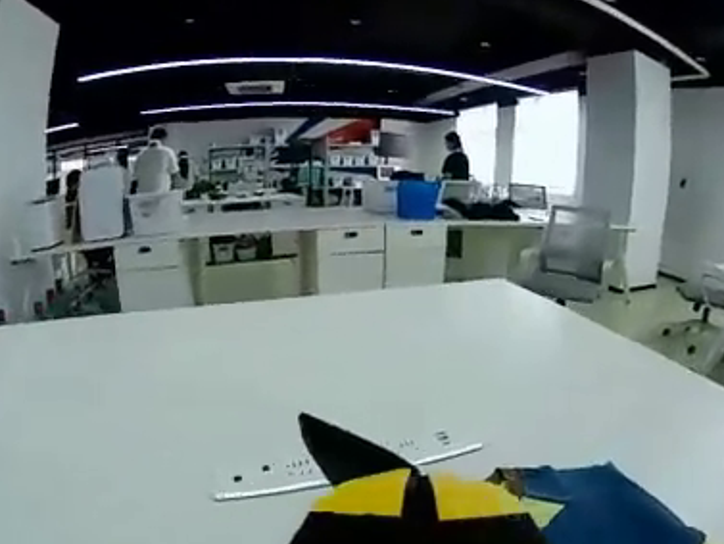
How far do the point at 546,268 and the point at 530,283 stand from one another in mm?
184

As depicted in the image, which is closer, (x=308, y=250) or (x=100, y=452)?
(x=100, y=452)

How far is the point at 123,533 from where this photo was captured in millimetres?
264

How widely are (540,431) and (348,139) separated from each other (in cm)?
582.6

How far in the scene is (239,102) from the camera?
5.920 metres

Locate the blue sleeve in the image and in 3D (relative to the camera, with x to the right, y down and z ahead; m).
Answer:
[607, 523], at (0.209, 0.219, 0.255)

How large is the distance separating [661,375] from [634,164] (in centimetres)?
393.4

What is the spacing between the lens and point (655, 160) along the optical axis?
347.6 cm

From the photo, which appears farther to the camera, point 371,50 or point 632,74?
point 371,50

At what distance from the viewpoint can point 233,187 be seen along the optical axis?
5.587 m

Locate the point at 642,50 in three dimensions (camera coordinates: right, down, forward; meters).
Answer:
(3.057, -2.631, 3.297)

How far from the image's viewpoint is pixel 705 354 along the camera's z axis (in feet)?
6.629

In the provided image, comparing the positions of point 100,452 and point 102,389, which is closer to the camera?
point 100,452

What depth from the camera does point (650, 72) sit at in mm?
3234

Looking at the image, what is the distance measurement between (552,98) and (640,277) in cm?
303.6

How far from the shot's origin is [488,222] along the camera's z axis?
258.0cm

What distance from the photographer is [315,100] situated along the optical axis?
20.263 ft

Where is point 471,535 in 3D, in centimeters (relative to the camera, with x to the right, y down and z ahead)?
(2.1, 5.3, 6.7)
